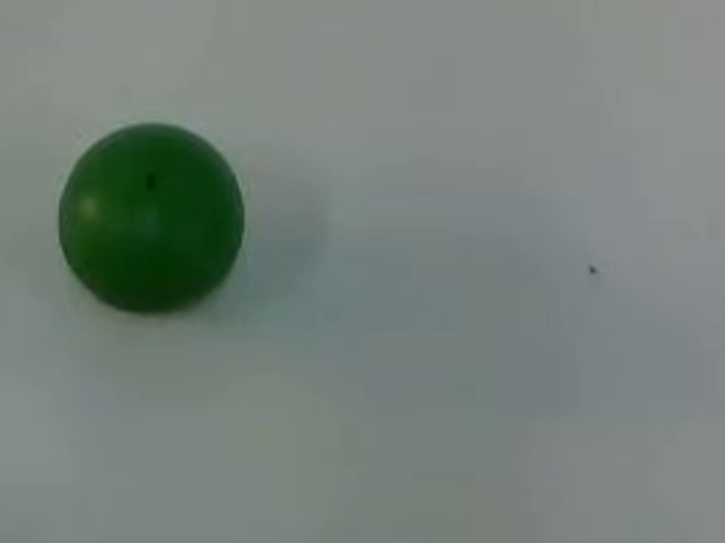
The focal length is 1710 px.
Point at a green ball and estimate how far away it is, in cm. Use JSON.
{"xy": [150, 206], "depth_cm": 38.8}
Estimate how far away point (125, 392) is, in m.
0.41
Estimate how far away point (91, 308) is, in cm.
42.3
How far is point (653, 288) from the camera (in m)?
0.42
